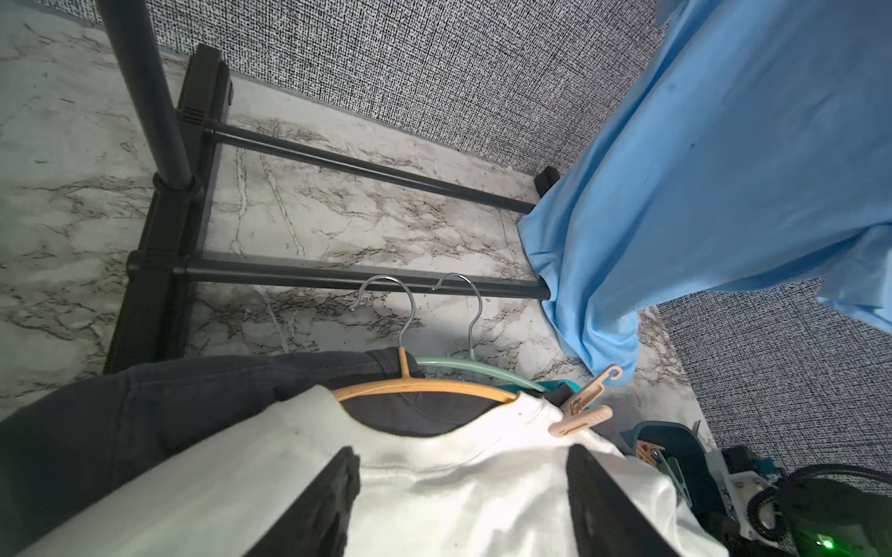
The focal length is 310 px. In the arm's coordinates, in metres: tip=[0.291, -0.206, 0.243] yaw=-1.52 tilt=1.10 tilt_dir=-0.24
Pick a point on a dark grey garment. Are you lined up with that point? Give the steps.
Dark grey garment: at (144, 411)
Where the gripper would land, going straight down: (363, 473)
Gap right in the image ≈ -0.104 m
Gap up in the image ≈ 0.021 m
Image right, in the arm's axes = (cos(yaw), sin(yaw)) = (cos(-1.52), sin(-1.52)) = (0.051, -0.999)
Image up, in the arm's axes = (-sin(yaw), cos(yaw)) = (0.999, 0.051)
Move = gap right * image right + gap up * image up = -0.104 * (0.051, -0.999) + 0.021 * (0.999, 0.051) = (0.016, 0.105) m
Target = tip + move = (0.291, -0.206) + (0.016, 0.105) = (0.307, -0.101) m
Length of the move = sqrt(0.016^2 + 0.105^2) = 0.106 m
Lined up (within 0.02 m)? 0.106 >= 0.02, so no
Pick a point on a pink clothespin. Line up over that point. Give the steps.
Pink clothespin: at (581, 411)
Where the gripper would land, going straight down: (363, 473)
Gap right in the image ≈ 0.174 m
Gap up in the image ≈ 0.045 m
Image right, in the arm's axes = (cos(yaw), sin(yaw)) = (cos(-1.52), sin(-1.52)) = (0.051, -0.999)
Image up, in the arm's axes = (-sin(yaw), cos(yaw)) = (0.999, 0.051)
Move = gap right * image right + gap up * image up = 0.174 * (0.051, -0.999) + 0.045 * (0.999, 0.051) = (0.054, -0.172) m
Target = tip + move = (0.291, -0.206) + (0.054, -0.172) = (0.345, -0.378) m
Length of the move = sqrt(0.054^2 + (-0.172)^2) = 0.180 m
Lined up to begin with (within 0.02 m)? 0.180 >= 0.02, so no
